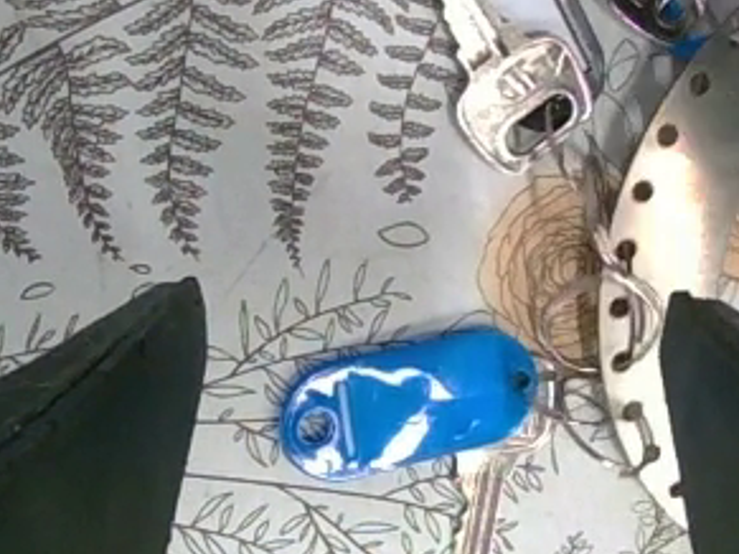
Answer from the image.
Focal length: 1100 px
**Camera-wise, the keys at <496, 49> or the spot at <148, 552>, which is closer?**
The spot at <148, 552> is closer to the camera.

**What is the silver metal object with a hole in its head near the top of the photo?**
It is a key.

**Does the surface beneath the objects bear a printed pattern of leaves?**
Yes, it does.

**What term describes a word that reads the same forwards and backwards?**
A palindrome.

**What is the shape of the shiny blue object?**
It is an elongated oval with rounded ends.

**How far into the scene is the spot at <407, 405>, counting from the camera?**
Roughly 20.1cm from the viewpoint.

